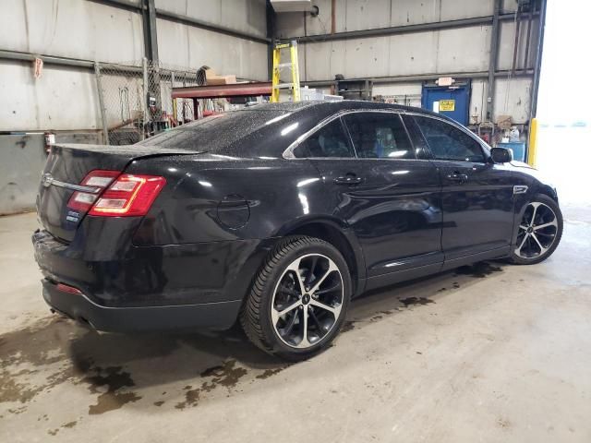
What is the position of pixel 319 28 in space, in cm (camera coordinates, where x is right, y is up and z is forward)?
(66, 539, 1246)

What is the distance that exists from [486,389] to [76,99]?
819 cm

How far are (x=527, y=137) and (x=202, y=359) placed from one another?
10.4m

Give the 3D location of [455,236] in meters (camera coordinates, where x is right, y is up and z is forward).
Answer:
(1.08, -0.10, 3.00)

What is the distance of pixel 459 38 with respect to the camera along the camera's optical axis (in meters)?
10.9

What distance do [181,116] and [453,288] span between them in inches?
319

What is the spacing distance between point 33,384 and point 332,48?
11.9 m

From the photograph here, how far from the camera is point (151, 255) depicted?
1810 mm

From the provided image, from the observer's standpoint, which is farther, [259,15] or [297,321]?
[259,15]

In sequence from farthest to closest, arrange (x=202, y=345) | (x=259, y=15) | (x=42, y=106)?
(x=259, y=15)
(x=42, y=106)
(x=202, y=345)

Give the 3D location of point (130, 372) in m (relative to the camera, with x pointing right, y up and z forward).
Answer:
(-0.82, -0.75, 2.22)

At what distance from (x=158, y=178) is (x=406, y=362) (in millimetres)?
1503

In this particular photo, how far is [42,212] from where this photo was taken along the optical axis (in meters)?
2.19

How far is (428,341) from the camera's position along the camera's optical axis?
2.50 metres

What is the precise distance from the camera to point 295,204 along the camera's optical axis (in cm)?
215

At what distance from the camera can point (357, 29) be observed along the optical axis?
12.0 meters

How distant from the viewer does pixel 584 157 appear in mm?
15336

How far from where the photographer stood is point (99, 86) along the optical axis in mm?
8039

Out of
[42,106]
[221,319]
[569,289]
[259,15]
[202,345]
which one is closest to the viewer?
[221,319]

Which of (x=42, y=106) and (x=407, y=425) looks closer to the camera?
(x=407, y=425)

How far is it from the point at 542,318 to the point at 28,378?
2.91 meters

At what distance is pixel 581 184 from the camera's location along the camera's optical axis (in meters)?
9.15
